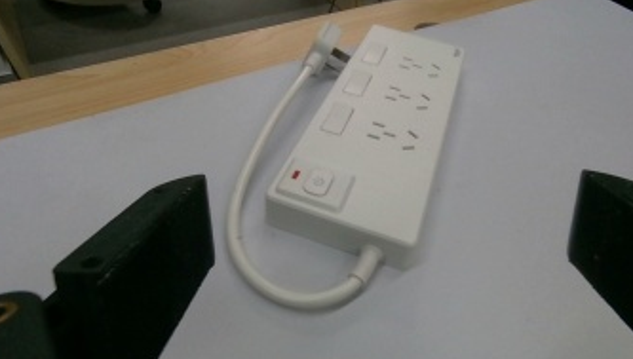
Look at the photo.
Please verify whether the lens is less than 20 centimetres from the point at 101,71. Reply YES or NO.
NO
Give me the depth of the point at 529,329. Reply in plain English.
Its depth is about 20.7 centimetres.
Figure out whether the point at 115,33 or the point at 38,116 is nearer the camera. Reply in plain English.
The point at 38,116 is in front.
